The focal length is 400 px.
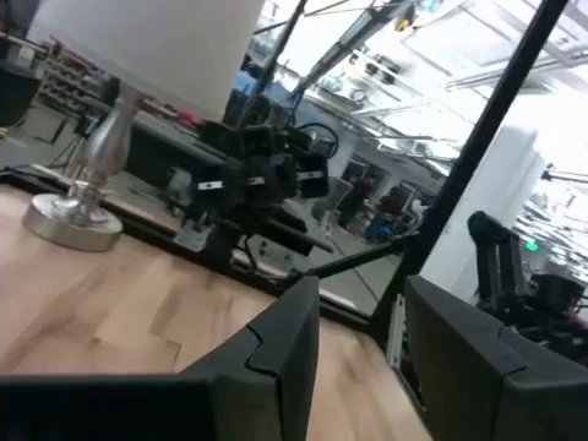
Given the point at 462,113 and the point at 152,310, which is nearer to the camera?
the point at 152,310

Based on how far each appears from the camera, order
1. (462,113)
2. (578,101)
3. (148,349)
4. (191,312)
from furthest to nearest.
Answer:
(462,113) > (578,101) > (191,312) > (148,349)

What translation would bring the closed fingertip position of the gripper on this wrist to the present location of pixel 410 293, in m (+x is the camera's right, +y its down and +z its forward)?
(0.010, -0.002, -0.012)

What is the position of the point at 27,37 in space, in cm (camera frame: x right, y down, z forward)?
(-280.4, -193.6, 442.4)

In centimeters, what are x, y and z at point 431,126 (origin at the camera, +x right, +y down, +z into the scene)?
(166.3, -112.9, 466.2)

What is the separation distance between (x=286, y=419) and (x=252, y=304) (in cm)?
67.1

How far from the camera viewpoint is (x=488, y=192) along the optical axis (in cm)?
357.8

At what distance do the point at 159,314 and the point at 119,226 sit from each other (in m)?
0.206

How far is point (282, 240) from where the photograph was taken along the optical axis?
1.173m

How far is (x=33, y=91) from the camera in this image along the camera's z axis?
13.652 feet

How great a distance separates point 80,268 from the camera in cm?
56.5

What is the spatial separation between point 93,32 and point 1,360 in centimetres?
36.6

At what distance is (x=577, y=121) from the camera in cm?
366.7

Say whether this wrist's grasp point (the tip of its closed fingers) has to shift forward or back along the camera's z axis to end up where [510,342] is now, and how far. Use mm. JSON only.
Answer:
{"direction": "back", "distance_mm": 43}

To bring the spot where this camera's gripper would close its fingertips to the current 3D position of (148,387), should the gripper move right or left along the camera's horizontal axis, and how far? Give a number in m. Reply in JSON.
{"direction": "left", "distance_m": 0.032}

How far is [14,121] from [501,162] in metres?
4.728

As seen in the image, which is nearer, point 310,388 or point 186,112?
point 310,388

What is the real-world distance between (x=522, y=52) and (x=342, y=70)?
4.538m

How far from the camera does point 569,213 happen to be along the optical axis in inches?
155.76

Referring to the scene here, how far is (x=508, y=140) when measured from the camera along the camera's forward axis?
11.525 feet

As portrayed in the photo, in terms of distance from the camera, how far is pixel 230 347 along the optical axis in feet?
0.218

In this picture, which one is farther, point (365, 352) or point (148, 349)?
point (365, 352)

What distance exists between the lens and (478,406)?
0.206 ft

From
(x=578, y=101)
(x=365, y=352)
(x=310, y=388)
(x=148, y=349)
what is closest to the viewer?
(x=310, y=388)

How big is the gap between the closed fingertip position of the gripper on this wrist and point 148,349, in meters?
0.419

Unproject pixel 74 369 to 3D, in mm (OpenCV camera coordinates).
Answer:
(-204, 139, 383)

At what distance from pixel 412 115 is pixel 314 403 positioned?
185.08 inches
